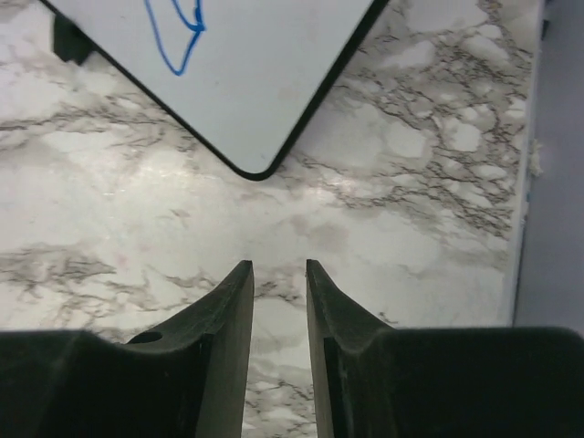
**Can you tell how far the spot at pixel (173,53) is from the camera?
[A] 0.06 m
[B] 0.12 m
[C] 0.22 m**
[C] 0.22 m

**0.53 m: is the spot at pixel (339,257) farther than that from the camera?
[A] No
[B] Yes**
[A] No

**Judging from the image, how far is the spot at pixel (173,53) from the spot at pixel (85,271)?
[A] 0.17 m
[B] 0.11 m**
[A] 0.17 m

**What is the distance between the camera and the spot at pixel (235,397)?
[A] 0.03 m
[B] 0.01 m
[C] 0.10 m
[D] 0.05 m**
[C] 0.10 m

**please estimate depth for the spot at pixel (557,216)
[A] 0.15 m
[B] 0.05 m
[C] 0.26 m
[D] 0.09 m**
[C] 0.26 m

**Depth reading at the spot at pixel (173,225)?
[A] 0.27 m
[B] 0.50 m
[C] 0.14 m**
[A] 0.27 m

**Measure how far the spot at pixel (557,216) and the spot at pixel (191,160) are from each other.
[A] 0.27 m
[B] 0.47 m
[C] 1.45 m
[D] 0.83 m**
[A] 0.27 m

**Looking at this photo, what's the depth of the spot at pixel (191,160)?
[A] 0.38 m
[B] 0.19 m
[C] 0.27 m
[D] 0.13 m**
[C] 0.27 m

